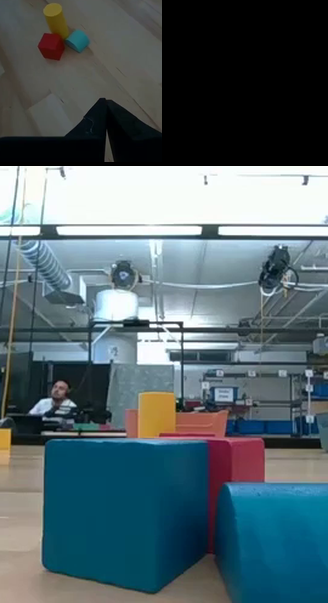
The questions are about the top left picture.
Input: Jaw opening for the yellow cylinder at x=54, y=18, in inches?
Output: 1.1 inches
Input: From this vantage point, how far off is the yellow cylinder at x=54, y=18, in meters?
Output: 0.226 meters
